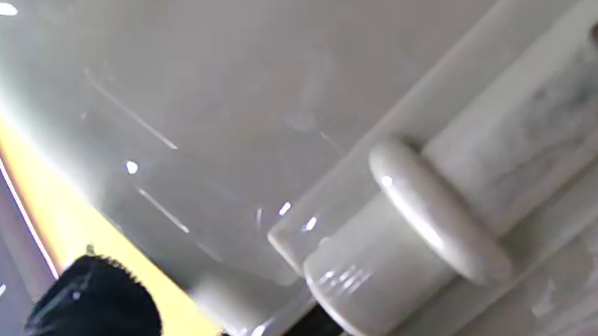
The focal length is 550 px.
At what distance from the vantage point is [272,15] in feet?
0.230

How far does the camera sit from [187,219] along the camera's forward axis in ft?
0.254

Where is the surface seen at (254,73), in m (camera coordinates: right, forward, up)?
(-0.005, 0.072, 0.011)

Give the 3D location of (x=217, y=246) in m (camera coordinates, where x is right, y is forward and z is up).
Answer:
(-0.011, 0.077, -0.011)

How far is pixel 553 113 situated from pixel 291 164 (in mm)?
32

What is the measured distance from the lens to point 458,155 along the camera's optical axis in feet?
0.204

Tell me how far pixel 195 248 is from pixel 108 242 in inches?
15.81

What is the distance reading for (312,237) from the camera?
6.9 cm

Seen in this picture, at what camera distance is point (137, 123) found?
0.076 m

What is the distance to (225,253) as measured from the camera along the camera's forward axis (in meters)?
0.077

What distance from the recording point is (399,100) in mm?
67

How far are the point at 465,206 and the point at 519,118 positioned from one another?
1.1 centimetres

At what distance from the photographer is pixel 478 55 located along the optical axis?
0.063m

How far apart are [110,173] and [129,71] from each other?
0.046 ft

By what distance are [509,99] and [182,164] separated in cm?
4.2

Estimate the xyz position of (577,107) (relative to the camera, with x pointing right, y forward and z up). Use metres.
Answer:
(0.030, 0.059, 0.007)

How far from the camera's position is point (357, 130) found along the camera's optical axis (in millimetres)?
69
